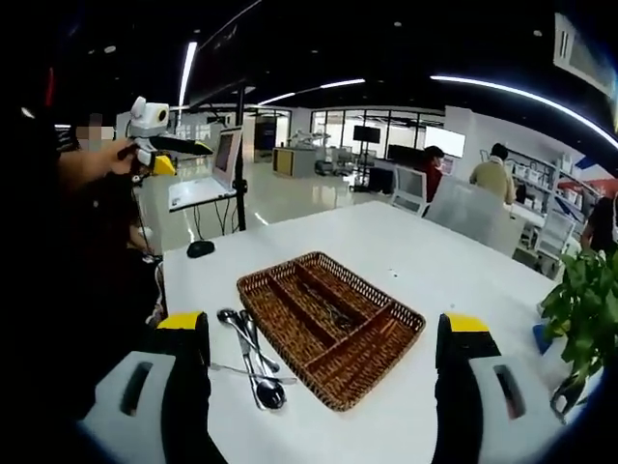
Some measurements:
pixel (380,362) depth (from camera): 31.1 cm
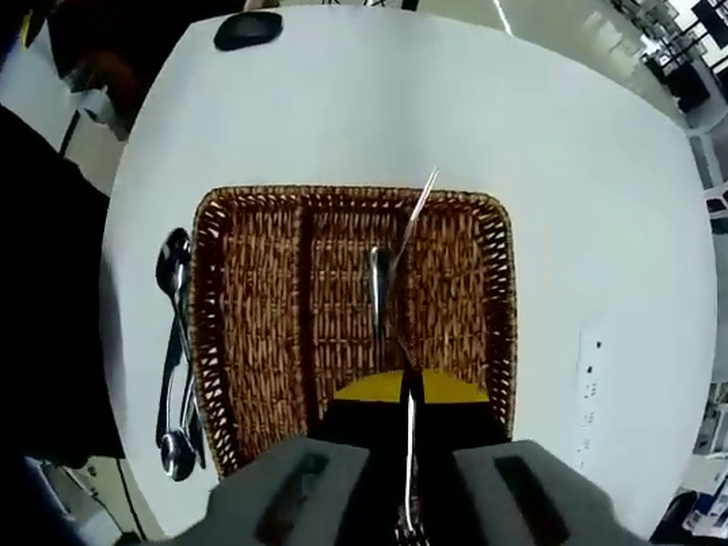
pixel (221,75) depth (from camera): 26.2 cm
